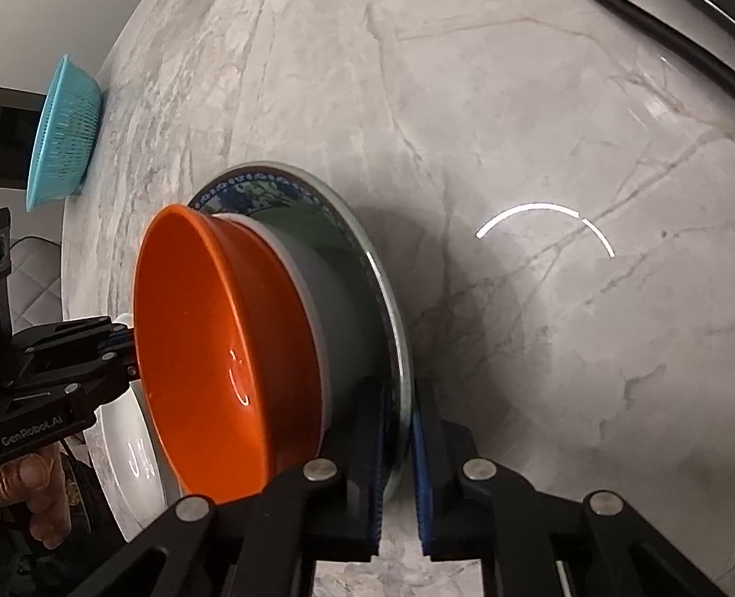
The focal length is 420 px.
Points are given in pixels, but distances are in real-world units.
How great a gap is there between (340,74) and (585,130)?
0.12m

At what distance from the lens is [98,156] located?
465 millimetres

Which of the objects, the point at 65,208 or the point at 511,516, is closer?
the point at 511,516

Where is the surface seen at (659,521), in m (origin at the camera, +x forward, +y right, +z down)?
(0.100, 0.098, 0.078)

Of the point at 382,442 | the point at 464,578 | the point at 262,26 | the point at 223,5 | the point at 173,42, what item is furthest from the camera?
the point at 173,42

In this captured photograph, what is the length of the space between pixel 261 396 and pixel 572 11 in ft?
0.55

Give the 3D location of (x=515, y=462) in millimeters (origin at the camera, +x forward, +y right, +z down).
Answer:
(135, 53, 60)

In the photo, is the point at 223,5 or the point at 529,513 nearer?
the point at 529,513

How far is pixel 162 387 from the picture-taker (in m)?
0.17

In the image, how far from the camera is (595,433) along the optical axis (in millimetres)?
117

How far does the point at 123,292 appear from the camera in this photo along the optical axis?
0.36 m

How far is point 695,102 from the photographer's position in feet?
0.30

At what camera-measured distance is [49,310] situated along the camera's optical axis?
0.76 m

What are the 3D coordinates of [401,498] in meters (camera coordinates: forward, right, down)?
(0.165, 0.014, 0.087)

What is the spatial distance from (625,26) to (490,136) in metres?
0.07

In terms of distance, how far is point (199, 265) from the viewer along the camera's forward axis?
15.7 centimetres

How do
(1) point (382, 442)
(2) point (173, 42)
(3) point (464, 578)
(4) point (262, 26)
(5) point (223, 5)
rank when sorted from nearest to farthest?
(1) point (382, 442) → (3) point (464, 578) → (4) point (262, 26) → (5) point (223, 5) → (2) point (173, 42)

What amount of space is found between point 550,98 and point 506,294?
0.238 ft

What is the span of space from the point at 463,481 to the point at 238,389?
4.88 inches

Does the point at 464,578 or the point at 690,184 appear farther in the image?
the point at 464,578

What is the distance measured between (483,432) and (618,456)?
0.05 m

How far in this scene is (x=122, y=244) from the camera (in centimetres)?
36.9

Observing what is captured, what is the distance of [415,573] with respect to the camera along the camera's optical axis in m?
0.16
